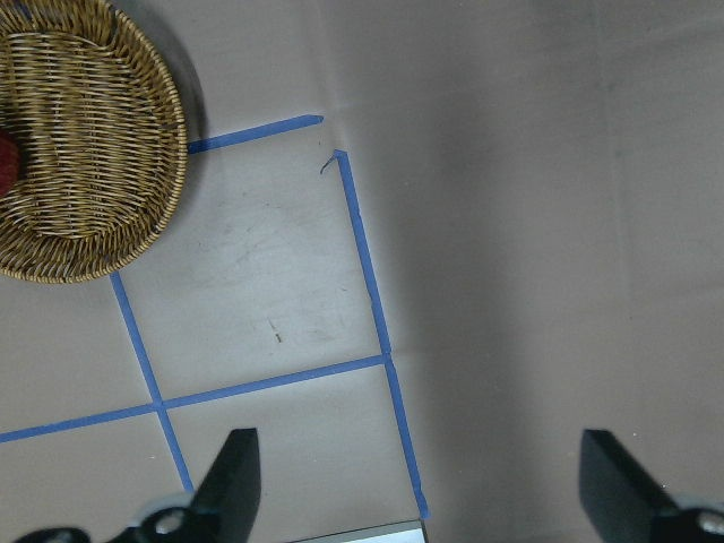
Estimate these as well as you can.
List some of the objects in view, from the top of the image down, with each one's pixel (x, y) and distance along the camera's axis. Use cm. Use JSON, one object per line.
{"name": "brown wicker basket", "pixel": [94, 113], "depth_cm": 45.4}
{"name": "red object", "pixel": [9, 153], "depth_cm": 43.5}

